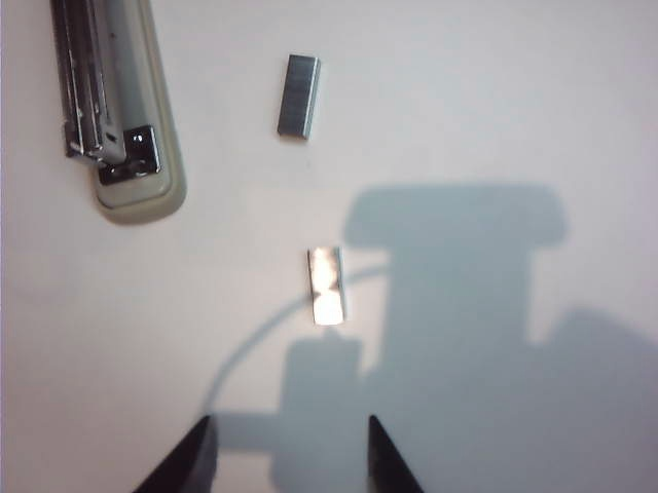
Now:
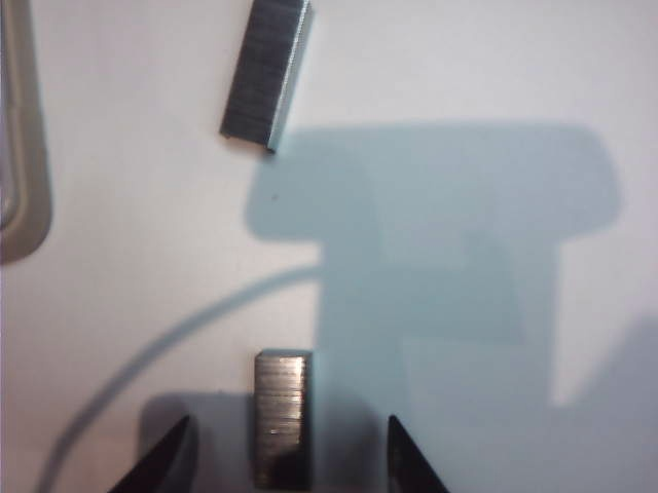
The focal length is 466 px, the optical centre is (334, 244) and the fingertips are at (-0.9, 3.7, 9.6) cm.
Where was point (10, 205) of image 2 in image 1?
[168, 182]
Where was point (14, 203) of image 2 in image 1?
[170, 181]
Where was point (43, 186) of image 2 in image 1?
[182, 171]
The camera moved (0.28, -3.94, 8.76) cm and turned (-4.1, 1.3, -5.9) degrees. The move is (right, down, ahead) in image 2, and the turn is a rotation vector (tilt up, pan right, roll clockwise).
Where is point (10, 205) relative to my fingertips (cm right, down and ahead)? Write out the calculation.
Match in image 1: (168, 182)
Lens distortion: small
Corrected for the turn = (168, 182) rotated by (4.1, -1.3, 5.9) degrees = (163, 129)
Disparity in x = 163 - 10 = 153 px
Pixels from centre = 163 - 334 = -171 px
Depth = (focal length · move right - pixels from centre · move ahead) / disparity = (466 · 0.28 - (-171) · 8.76) / 153 = (130.48 - (-1497.96)) / 153 = 1628.44 / 153 = 10.6 cm
Right of the camera = (x - centre x) · depth / focal length = (10 - 334) · 10.6 / 466 = -7.4 cm
Down from the camera = (y - centre y) · depth / focal length = (205 - 244) · 10.6 / 466 = -0.9 cm
From the fingertips = (right, down, depth) - fingertips = (-7.4, -0.9, 10.6) - (-0.9, 3.7, 9.6) = (-6.5, -4.6, 1.0) cm
Would the fingertips close on that exact spot? no
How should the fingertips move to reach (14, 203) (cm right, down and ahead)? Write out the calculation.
Match in image 1: (170, 181)
Lens distortion: small
Corrected for the turn = (170, 181) rotated by (4.1, -1.3, 5.9) degrees = (165, 128)
Disparity in x = 165 - 14 = 151 px
Pixels from centre = 165 - 334 = -169 px
Depth = (focal length · move right - pixels from centre · move ahead) / disparity = (466 · 0.28 - (-169) · 8.76) / 151 = (130.48 - (-1480.44)) / 151 = 1610.92 / 151 = 10.7 cm
Right of the camera = (x - centre x) · depth / focal length = (14 - 334) · 10.7 / 466 = -7.3 cm
Down from the camera = (y - centre y) · depth / focal length = (203 - 244) · 10.7 / 466 = -0.9 cm
From the fingertips = (right, down, depth) - fingertips = (-7.3, -0.9, 10.7) - (-0.9, 3.7, 9.6) = (-6.4, -4.6, 1.1) cm
Would the fingertips close on that exact spot? no
